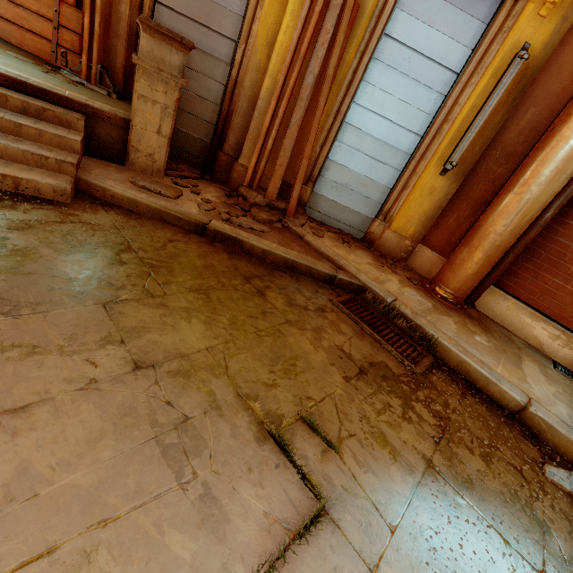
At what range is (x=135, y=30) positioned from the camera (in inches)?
155

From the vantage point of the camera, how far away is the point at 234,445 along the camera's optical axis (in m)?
1.43

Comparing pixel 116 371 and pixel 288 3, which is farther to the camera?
pixel 288 3

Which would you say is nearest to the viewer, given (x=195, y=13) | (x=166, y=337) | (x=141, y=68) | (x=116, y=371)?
(x=116, y=371)

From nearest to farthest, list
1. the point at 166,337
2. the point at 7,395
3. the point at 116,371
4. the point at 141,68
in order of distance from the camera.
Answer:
the point at 7,395, the point at 116,371, the point at 166,337, the point at 141,68

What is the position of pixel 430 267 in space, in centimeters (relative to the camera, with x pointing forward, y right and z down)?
(476, 239, -32)

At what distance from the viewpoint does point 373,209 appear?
4918mm

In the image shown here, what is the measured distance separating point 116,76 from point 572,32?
5934 millimetres

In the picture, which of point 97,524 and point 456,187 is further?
point 456,187

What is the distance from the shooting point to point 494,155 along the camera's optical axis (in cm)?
407

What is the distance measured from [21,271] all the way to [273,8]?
416 centimetres

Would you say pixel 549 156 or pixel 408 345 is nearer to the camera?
pixel 408 345

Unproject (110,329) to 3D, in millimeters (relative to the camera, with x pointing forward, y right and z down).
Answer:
(1702, -1045, 253)

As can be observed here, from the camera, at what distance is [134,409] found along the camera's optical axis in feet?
4.53

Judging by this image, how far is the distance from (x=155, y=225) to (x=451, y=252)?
169 inches

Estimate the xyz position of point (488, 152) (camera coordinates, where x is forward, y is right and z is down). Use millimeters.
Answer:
(4117, 2901, -1923)

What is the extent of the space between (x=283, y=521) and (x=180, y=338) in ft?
3.72

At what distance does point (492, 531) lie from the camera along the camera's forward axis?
5.31ft

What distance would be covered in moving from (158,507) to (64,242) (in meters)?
1.98

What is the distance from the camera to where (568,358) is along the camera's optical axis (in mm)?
3898

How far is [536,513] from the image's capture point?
6.08 ft

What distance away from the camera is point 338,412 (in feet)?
6.18

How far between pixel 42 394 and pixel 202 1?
16.4 feet
